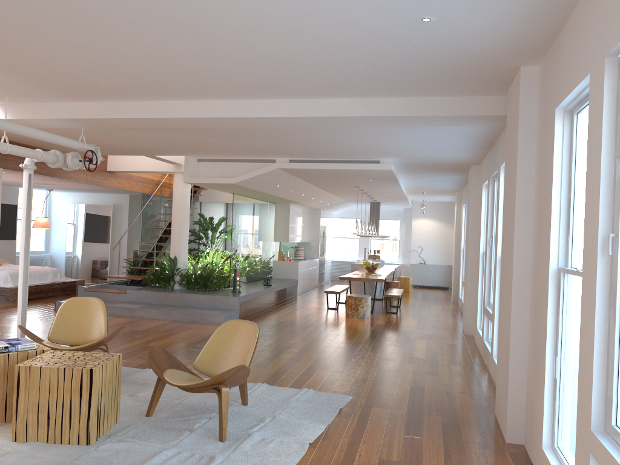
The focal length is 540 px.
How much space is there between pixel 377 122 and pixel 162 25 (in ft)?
8.12

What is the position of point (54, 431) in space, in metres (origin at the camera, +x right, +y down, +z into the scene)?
(-1.71, 1.33, 3.60)

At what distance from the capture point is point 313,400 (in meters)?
4.79

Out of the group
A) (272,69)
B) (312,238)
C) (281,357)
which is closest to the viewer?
(272,69)

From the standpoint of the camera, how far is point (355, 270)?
13317mm

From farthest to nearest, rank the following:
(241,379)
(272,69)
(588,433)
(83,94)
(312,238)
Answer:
(312,238) > (83,94) > (272,69) > (241,379) > (588,433)

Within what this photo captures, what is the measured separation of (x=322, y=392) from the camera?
505 cm

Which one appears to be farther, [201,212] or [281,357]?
[201,212]

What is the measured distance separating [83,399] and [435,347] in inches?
200

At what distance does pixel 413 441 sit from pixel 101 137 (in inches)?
227

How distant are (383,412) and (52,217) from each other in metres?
12.6

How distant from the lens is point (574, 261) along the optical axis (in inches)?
127

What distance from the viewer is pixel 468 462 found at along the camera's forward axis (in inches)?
142

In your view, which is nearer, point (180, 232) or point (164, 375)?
point (164, 375)

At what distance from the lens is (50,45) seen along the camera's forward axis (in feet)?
13.0

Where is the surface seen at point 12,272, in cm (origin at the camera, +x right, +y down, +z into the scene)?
(-575, 78, 1037)

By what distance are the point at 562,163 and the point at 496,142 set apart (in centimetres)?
320

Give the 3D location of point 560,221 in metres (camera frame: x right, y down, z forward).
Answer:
(1.56, -0.07, 3.34)

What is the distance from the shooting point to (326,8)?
123 inches

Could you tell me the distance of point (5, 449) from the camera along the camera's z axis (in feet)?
11.3

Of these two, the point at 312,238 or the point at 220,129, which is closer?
the point at 220,129

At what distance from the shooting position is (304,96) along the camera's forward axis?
5.12m

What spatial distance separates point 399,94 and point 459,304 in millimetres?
8661
